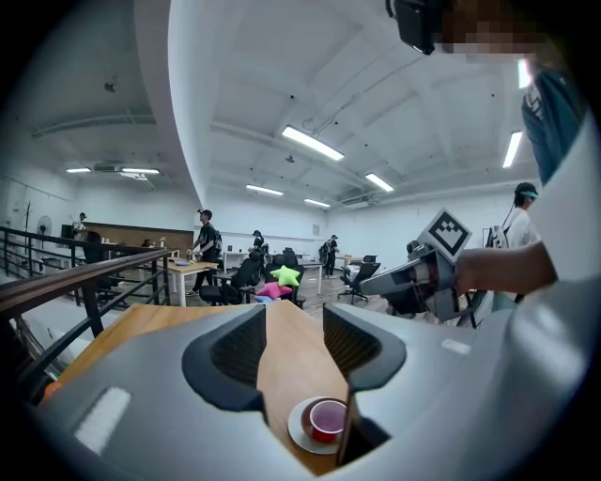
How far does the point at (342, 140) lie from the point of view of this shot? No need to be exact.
~292 cm.
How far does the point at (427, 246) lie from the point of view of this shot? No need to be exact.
~16 cm.
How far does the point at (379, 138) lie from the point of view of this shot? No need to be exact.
~264 cm.
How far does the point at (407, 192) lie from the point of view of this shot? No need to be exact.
~385 cm.
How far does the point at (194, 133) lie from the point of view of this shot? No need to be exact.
~145 cm.
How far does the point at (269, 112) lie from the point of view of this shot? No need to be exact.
~219 cm.
